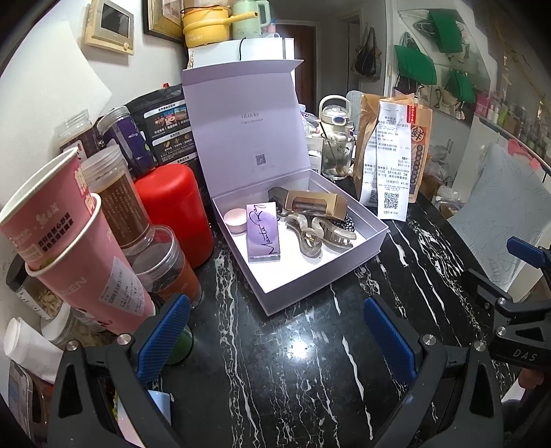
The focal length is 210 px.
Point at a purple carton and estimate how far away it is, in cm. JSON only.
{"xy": [263, 229], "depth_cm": 33.7}
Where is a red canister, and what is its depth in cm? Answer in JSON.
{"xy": [176, 210], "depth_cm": 25.2}
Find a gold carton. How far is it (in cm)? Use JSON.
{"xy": [315, 203], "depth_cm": 33.9}
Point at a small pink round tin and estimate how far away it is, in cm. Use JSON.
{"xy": [236, 221], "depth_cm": 37.5}
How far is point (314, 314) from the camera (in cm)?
26.9
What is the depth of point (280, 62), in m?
0.296
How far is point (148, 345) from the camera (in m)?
0.064
